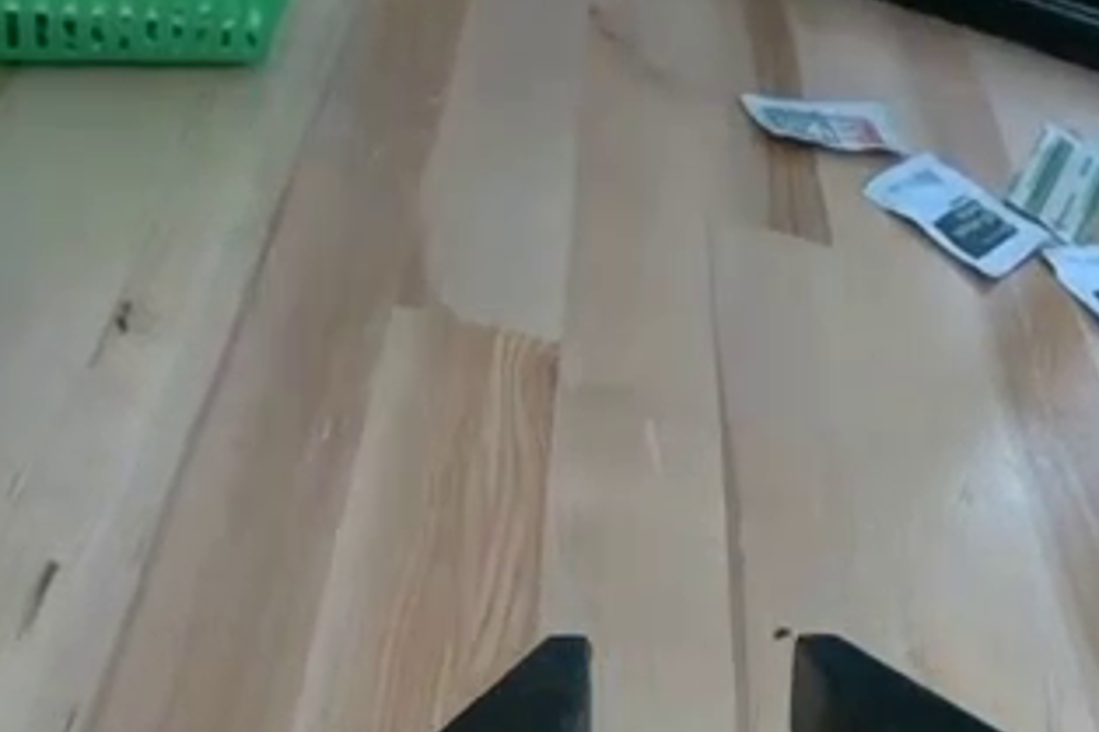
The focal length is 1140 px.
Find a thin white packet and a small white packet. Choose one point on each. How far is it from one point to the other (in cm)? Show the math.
Thin white packet: pixel (841, 124), depth ≈ 43.0 cm
Small white packet: pixel (918, 190), depth ≈ 41.2 cm
Gap in the image plane ≈ 3.9 cm
Depth gap = 43.0 - 41.2 = 1.8 cm
Distance = sqrt(gap in the image plane^2 + depth gap^2) = sqrt(3.9^2 + 1.8^2) = 4.3 cm
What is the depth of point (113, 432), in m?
0.240
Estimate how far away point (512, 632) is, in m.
0.236
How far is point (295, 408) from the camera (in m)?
0.260
